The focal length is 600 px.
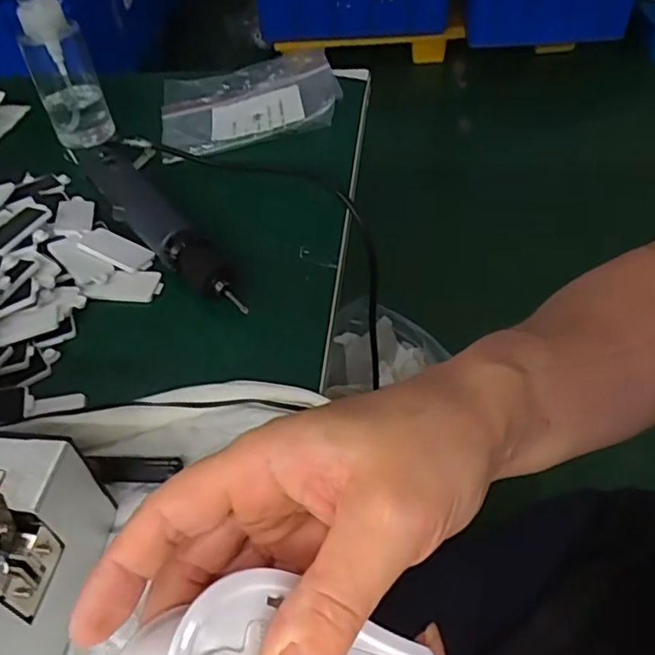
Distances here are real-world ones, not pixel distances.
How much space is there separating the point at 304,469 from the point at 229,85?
2.076 ft

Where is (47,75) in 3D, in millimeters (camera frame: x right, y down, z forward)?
(-288, -260, 621)

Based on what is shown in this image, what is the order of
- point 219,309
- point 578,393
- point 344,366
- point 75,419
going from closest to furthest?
point 578,393
point 75,419
point 219,309
point 344,366

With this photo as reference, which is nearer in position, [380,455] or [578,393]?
[380,455]

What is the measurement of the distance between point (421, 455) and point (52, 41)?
1.970 feet

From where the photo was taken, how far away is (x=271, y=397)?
0.395 metres

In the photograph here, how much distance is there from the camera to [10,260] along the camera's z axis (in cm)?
48.3

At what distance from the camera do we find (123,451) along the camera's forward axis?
1.265ft

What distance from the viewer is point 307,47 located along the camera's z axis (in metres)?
2.376

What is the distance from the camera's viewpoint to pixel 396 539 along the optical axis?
17.3cm

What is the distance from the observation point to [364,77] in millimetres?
729

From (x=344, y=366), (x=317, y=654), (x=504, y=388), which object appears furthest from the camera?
(x=344, y=366)

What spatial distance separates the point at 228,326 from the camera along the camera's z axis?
46.3 cm

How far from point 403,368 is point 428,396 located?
0.704 metres

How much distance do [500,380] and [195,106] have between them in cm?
58.3

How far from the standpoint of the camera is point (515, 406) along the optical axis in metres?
0.219

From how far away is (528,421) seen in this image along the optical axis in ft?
0.743

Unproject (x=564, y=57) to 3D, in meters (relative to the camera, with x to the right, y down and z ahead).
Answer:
(0.830, -0.946, 2.125)

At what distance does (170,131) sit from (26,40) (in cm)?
15.5

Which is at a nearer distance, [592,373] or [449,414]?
[449,414]

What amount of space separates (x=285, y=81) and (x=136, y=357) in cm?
39.6

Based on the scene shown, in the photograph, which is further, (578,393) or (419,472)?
(578,393)

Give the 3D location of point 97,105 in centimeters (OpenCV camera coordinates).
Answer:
(-25.2, -24.3, 66.0)
